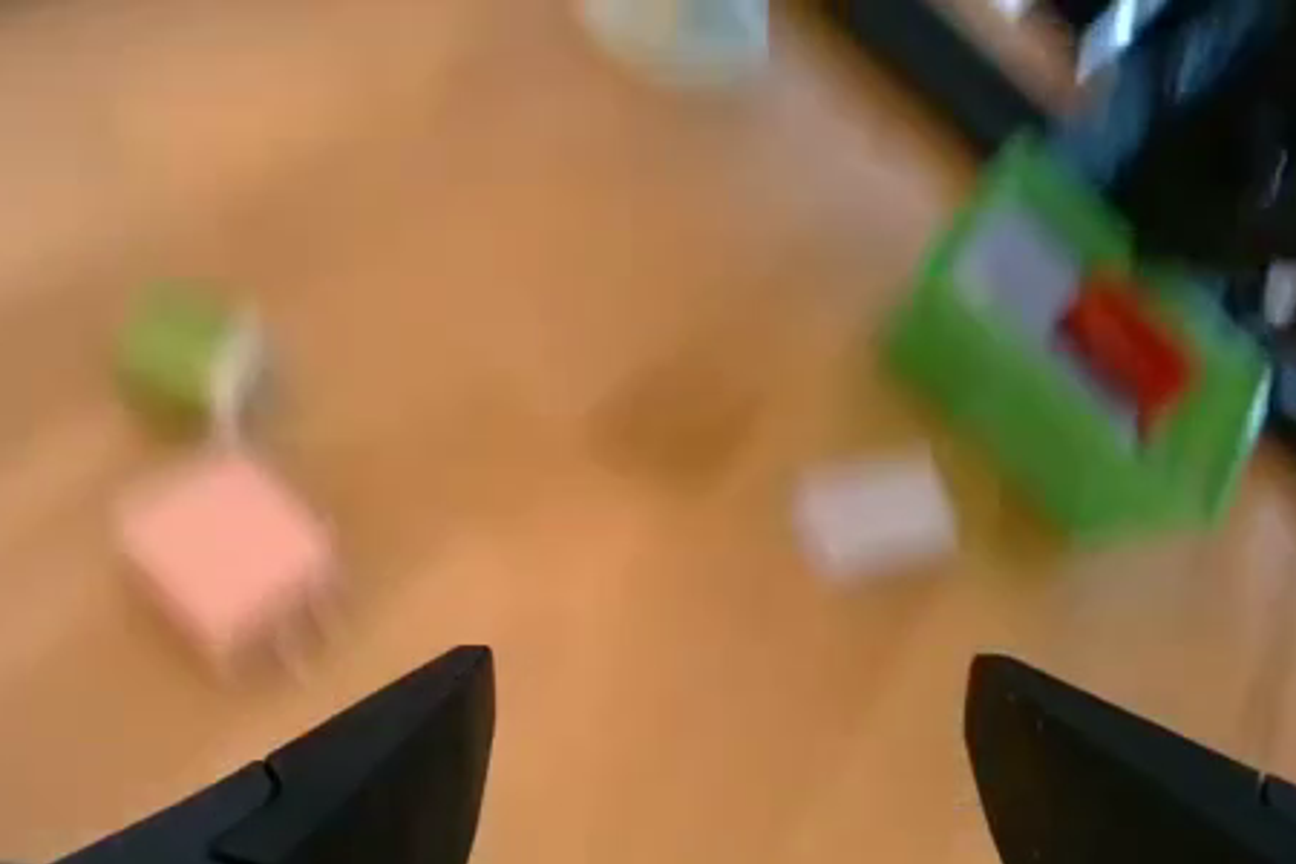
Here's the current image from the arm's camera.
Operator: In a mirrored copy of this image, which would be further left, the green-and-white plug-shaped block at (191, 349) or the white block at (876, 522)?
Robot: the white block
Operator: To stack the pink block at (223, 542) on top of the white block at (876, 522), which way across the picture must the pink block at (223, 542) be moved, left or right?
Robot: right
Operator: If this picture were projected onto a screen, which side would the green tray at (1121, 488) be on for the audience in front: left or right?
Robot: right
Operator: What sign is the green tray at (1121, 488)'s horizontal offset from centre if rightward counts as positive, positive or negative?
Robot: positive
